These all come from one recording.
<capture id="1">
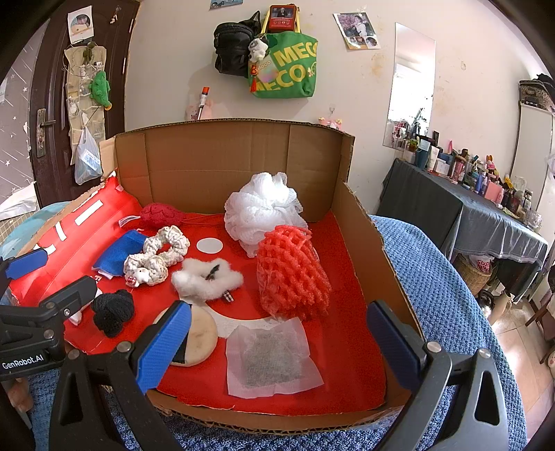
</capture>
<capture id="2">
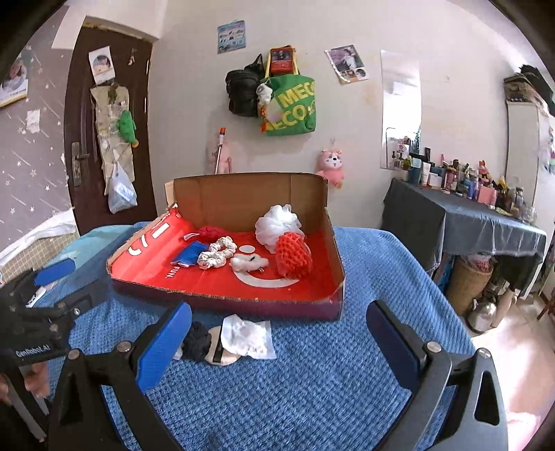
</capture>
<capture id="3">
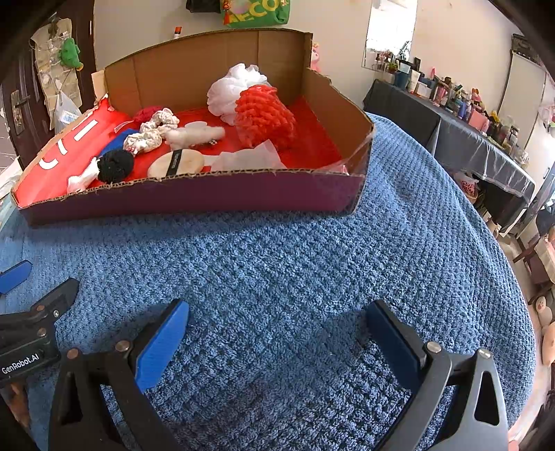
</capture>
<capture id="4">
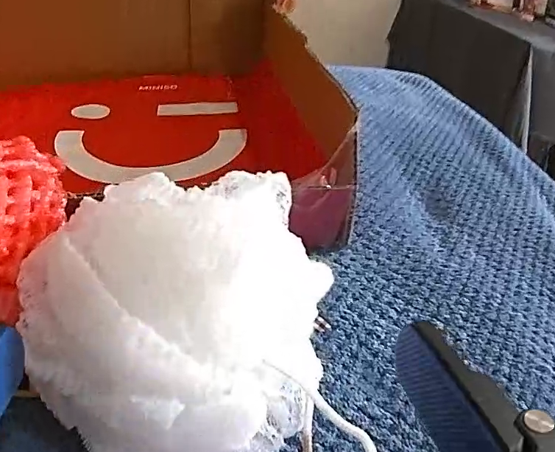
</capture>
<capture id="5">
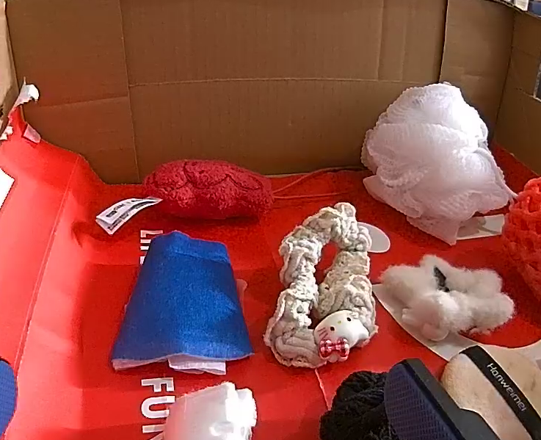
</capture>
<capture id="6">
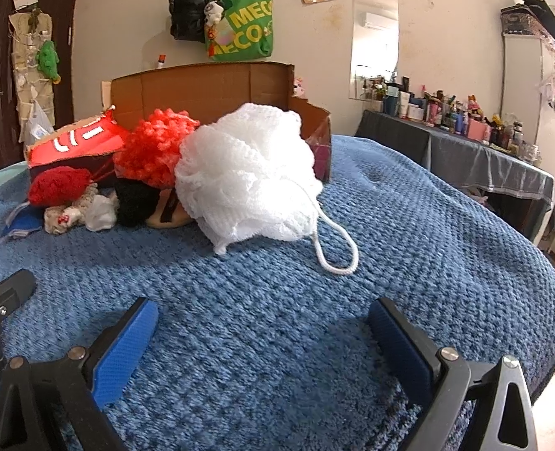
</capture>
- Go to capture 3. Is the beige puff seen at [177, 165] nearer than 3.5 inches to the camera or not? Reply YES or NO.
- NO
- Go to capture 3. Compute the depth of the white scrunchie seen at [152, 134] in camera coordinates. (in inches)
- Roughly 7.3 inches
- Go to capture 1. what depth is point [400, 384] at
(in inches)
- Roughly 2.4 inches
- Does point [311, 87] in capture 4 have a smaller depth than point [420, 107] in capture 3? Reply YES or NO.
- YES
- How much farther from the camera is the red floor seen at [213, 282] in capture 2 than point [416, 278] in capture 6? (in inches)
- 7.6 inches
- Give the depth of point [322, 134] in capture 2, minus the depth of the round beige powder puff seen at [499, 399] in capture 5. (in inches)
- 41.1 inches
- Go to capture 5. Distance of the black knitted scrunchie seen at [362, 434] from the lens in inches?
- Roughly 4.9 inches
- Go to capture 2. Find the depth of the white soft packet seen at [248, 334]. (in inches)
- Roughly 8.6 inches
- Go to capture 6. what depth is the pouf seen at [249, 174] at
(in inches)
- Roughly 5.0 inches
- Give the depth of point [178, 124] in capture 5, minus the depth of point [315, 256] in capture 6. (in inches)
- 4.9 inches
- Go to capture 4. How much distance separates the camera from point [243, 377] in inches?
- Roughly 4.2 inches
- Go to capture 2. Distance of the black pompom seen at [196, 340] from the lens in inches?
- Roughly 7.5 inches
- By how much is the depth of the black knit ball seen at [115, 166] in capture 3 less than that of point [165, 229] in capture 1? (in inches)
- 2.3 inches
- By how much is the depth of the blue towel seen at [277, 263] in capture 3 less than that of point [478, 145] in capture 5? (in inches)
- 5.1 inches
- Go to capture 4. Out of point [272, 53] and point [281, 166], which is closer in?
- Point [281, 166]
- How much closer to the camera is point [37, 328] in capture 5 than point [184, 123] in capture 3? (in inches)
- 3.7 inches
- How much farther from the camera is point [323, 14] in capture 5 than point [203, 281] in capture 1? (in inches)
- 3.5 inches
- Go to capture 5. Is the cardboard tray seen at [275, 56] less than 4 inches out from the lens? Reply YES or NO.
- NO
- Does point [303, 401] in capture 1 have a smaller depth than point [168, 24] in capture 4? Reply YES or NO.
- YES
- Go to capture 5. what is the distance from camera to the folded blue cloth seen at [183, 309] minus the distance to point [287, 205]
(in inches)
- Roughly -4.0 inches
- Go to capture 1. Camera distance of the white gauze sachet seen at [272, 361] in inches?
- Roughly 5.0 inches
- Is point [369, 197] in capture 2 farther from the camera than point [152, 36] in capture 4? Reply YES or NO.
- YES
